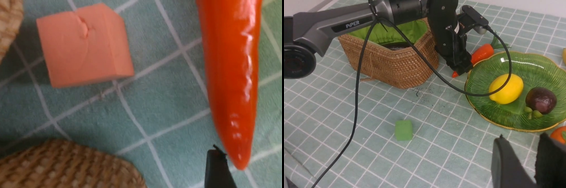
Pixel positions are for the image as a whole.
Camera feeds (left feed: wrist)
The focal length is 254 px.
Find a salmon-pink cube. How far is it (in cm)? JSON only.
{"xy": [83, 44], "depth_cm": 13.5}
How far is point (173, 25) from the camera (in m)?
0.169
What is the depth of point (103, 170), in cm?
16.0
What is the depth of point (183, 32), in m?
0.169
